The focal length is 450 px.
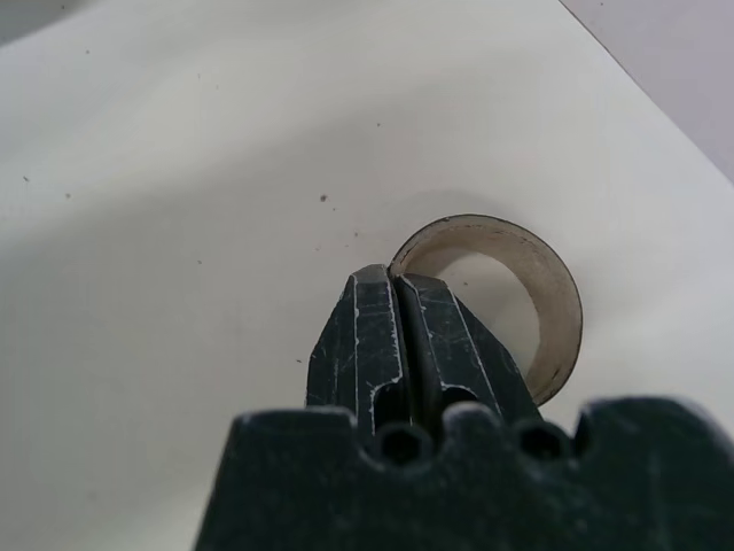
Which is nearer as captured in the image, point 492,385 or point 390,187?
point 492,385

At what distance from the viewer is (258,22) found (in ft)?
0.487

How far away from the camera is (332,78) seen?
145mm

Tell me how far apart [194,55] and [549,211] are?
0.394 feet

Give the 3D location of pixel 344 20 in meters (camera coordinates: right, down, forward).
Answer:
(-0.005, -0.086, 0.152)

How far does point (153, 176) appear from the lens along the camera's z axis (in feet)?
0.426

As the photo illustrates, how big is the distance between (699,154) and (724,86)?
1.43 inches

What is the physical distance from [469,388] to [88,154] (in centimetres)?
12.5

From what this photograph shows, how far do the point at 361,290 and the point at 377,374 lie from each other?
4.1 centimetres

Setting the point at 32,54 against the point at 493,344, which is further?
the point at 32,54

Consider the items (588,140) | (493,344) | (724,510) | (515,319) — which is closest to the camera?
(724,510)

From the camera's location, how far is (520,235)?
5.16 inches

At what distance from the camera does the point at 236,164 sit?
13.3 centimetres

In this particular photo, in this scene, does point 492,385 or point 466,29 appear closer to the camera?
point 492,385

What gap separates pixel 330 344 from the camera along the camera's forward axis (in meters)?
0.076

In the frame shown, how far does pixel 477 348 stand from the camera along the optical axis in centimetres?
7.1

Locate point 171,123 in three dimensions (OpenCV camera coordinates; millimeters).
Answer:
(-56, -45, 135)

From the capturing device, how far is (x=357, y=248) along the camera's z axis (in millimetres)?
127

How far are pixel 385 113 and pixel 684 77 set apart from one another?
11.9 centimetres

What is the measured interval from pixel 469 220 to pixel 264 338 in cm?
6.6

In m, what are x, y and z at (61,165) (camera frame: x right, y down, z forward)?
(-0.085, -0.031, 0.128)

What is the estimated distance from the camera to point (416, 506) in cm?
4.9

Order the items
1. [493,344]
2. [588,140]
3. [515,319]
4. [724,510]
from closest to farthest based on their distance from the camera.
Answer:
[724,510]
[493,344]
[515,319]
[588,140]
